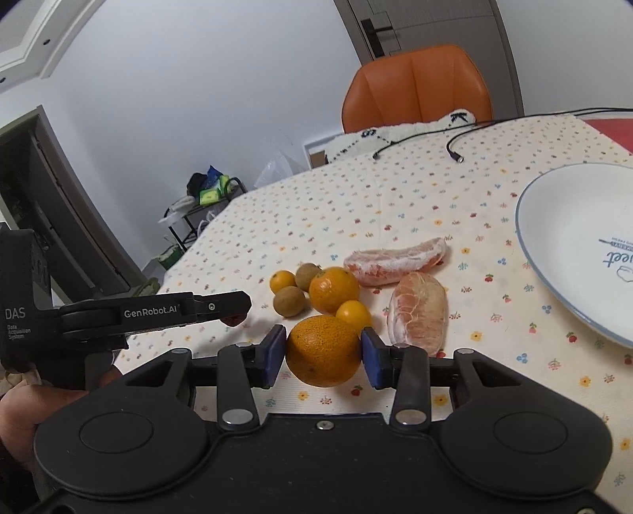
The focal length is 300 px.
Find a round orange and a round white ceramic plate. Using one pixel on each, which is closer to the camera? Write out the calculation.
Round orange: at (282, 279), depth ≈ 26.0 cm
Round white ceramic plate: at (574, 213), depth ≈ 18.3 cm
Compare the depths: 18.3 < 26.0
Closer to the camera: round white ceramic plate
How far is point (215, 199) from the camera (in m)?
1.746
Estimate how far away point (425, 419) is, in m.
0.055
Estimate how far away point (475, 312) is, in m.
0.179
